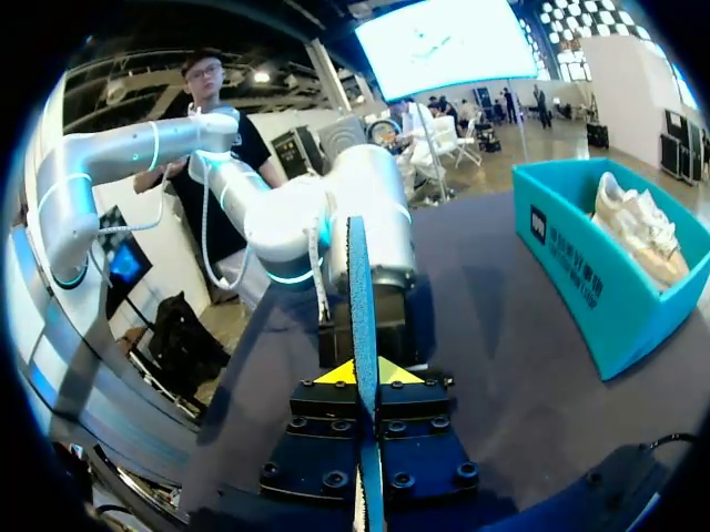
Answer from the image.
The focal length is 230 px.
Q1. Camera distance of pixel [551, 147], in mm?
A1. 2931

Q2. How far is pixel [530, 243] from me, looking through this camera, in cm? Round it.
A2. 36

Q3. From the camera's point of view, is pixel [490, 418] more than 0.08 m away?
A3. yes

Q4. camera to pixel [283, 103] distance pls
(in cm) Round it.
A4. 471

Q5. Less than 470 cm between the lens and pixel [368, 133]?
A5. yes

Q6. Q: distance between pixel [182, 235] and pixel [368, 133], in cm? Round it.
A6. 279

